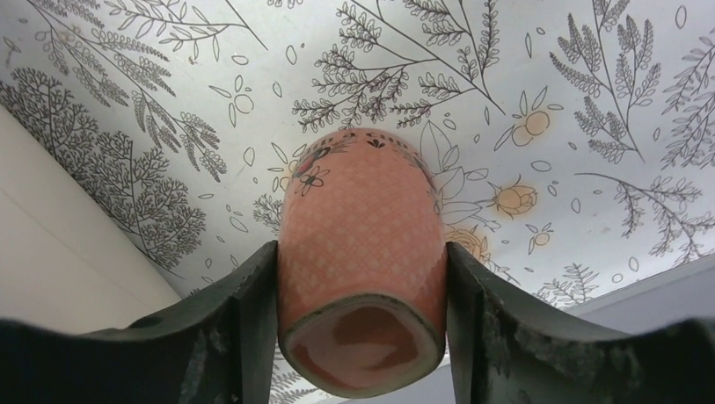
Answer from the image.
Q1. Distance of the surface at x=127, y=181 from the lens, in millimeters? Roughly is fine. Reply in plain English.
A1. About 181 millimetres from the camera.

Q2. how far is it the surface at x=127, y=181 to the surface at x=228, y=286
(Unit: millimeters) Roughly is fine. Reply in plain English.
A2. 124 millimetres

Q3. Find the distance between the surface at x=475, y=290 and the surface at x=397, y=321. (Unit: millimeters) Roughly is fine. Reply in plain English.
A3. That's roughly 25 millimetres.

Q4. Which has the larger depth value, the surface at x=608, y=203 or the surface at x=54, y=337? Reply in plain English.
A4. the surface at x=608, y=203

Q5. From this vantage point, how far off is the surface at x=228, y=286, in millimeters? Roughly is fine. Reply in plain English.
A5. 89 millimetres or so.

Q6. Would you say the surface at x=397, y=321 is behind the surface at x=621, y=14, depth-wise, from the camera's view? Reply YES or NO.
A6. NO

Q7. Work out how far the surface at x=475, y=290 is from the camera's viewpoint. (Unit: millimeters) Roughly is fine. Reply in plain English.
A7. Around 92 millimetres.

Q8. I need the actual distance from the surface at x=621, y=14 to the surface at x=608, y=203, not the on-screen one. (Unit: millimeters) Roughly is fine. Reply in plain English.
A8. My estimate is 86 millimetres.

